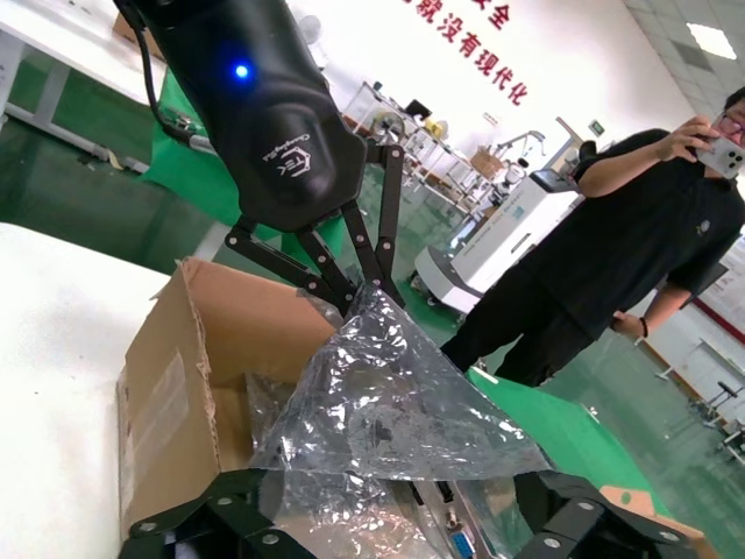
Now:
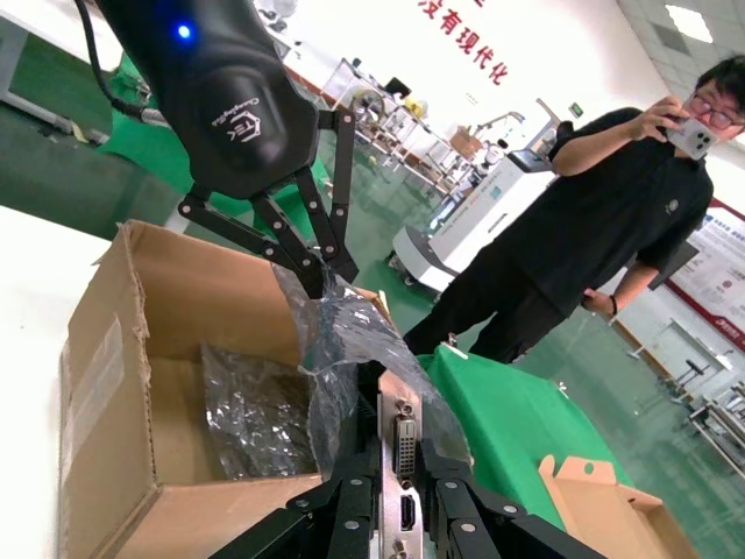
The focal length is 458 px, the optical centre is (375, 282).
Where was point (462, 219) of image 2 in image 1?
[485, 239]
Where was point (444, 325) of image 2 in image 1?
[470, 348]
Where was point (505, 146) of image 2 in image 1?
[526, 165]
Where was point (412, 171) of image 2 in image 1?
[433, 191]
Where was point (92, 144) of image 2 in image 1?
[126, 171]
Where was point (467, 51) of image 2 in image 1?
[486, 73]
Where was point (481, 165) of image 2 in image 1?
[501, 185]
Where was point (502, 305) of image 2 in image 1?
[528, 327]
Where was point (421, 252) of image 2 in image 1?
[444, 272]
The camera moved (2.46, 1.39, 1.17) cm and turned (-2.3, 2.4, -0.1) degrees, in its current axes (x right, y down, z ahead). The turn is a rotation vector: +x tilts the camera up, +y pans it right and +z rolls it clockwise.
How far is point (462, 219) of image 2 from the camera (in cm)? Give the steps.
Match in image 1: (485, 239)
Lens distortion: small
Corrected for the turn = (485, 239) rotated by (2.3, -2.4, 0.1) degrees = (465, 221)
Parallax in x = 465 - 462 = 3 px, too small to triangulate
Estimated depth ≈ 311.3 cm
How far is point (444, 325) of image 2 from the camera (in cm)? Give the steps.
Match in image 1: (470, 348)
Lens distortion: small
Corrected for the turn = (470, 348) rotated by (2.3, -2.4, 0.1) degrees = (450, 329)
Parallax in x = 450 - 444 = 6 px, too small to triangulate
Estimated depth ≈ 182.3 cm
